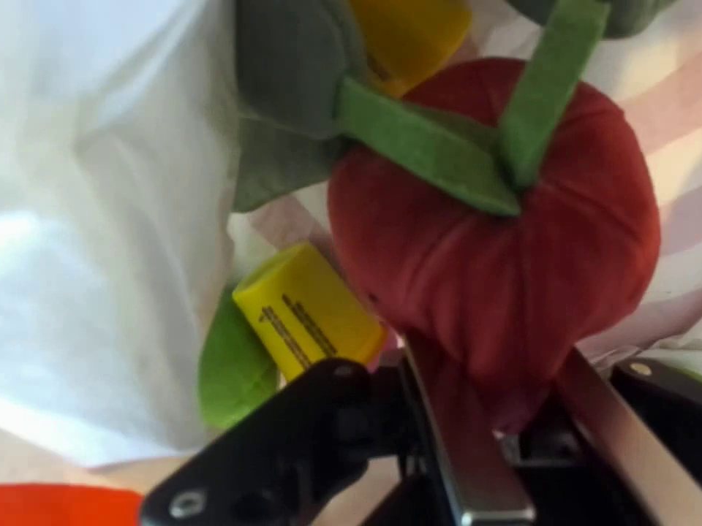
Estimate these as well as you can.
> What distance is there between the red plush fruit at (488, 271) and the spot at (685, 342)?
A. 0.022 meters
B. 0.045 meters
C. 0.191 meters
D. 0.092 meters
C. 0.191 meters
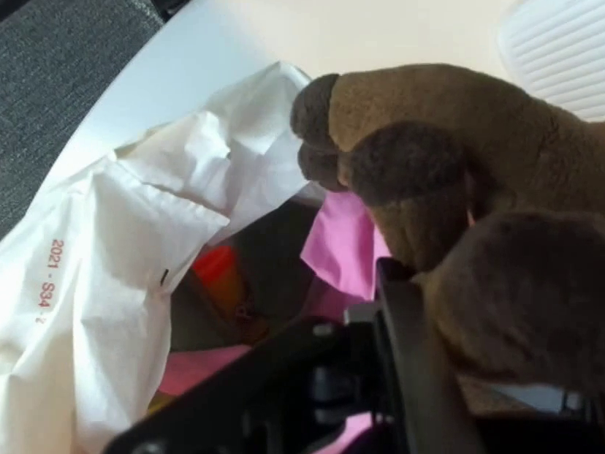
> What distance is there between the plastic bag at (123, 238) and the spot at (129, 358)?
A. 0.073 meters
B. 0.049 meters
B. 0.049 meters
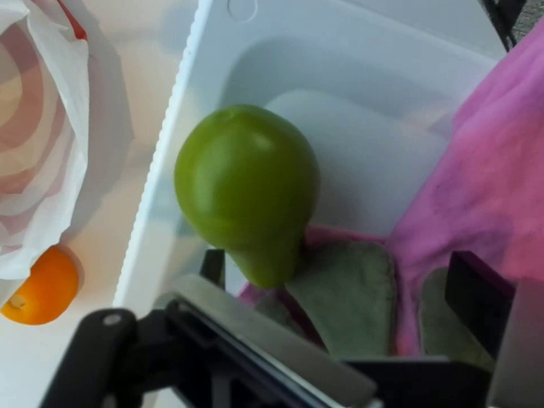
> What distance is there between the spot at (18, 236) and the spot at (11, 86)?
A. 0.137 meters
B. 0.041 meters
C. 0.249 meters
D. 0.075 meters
A. 0.137 meters
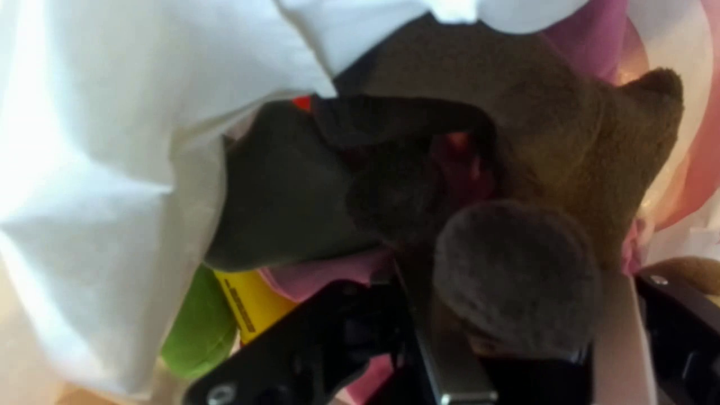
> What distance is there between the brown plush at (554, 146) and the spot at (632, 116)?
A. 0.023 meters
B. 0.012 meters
A. 0.023 meters
